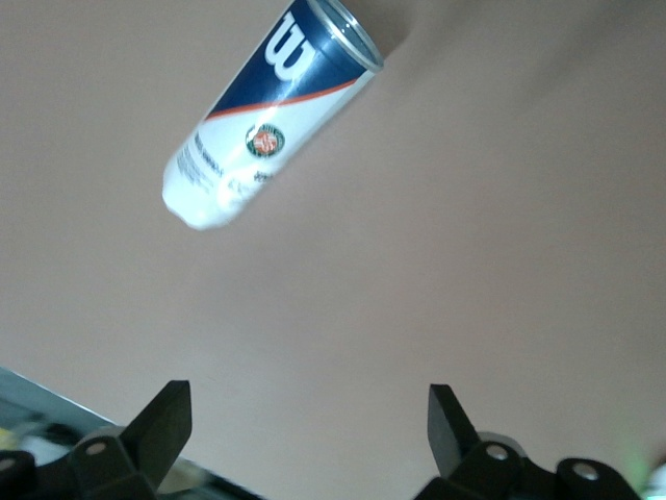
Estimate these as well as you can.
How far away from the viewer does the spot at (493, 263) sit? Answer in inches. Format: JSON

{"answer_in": 16.0}

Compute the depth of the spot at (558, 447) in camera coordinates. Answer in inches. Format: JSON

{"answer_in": 21.8}

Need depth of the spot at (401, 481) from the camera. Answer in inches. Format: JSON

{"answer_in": 26.8}

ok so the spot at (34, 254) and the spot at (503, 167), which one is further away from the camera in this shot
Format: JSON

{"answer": "spot at (34, 254)"}

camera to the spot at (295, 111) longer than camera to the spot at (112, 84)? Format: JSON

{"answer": false}

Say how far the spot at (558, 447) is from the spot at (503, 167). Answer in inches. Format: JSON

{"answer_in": 17.0}

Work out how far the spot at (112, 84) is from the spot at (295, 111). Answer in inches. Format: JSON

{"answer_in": 7.9}

